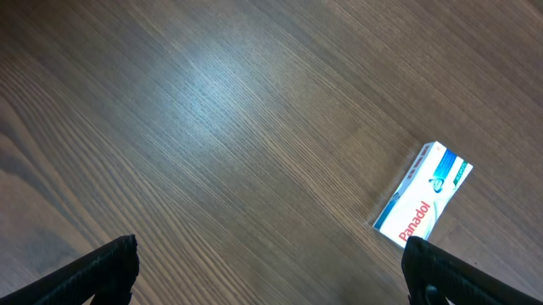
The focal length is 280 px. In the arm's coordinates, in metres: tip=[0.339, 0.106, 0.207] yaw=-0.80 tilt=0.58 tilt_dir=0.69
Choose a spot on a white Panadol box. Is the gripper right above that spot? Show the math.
White Panadol box: pixel (439, 169)
Spot straight below the gripper: (260, 205)
Gap right in the picture ≈ 0.197 m
Gap up in the picture ≈ 0.042 m
Picture right, in the arm's axes = (cos(yaw), sin(yaw)) = (cos(-0.80), sin(-0.80)) = (0.697, -0.717)
Picture up, in the arm's axes = (-sin(yaw), cos(yaw)) = (0.717, 0.697)
Move = gap right · picture right + gap up · picture up = 0.197 · (0.697, -0.717) + 0.042 · (0.717, 0.697) = (0.167, -0.112) m
Goal = tip + move = (0.339, 0.106) + (0.167, -0.112) = (0.506, -0.006) m
Length of the move = √(0.167² + (-0.112)²) = 0.201 m
Lined up (within 0.02 m)? 0.201 ≥ 0.02, so no
